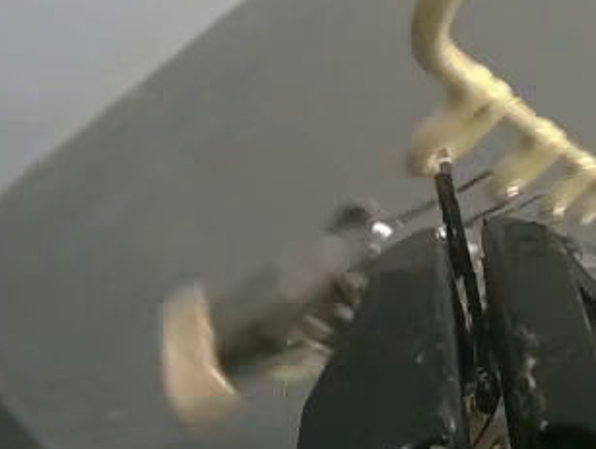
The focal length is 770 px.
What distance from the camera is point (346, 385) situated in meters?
0.071

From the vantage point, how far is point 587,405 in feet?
0.201

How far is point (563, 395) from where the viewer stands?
62 millimetres

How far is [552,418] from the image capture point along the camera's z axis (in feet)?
0.201

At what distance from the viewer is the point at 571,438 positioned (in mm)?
61

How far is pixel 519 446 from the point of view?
64 millimetres
